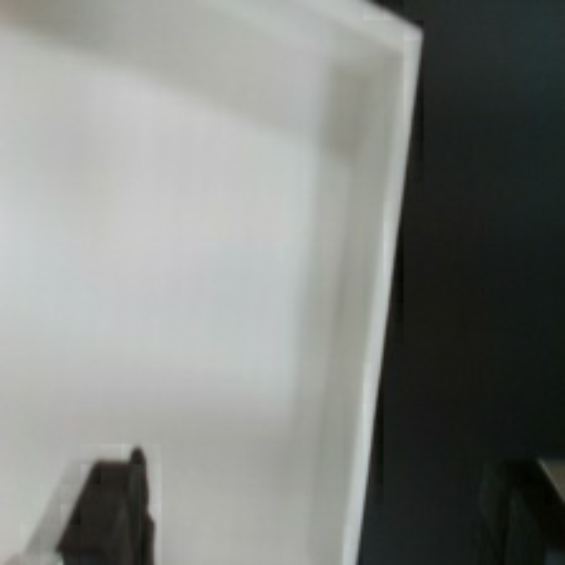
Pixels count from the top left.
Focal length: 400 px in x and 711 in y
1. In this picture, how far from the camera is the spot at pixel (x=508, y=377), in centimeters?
approx. 25.6 cm
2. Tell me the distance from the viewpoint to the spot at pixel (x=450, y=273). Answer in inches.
approx. 9.5 in
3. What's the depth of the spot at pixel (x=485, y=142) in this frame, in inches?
approx. 9.5 in
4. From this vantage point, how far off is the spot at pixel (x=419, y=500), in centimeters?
approx. 24.7 cm
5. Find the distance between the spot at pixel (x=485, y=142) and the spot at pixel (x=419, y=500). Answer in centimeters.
approx. 12.9 cm
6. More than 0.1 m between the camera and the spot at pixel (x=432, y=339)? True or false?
true
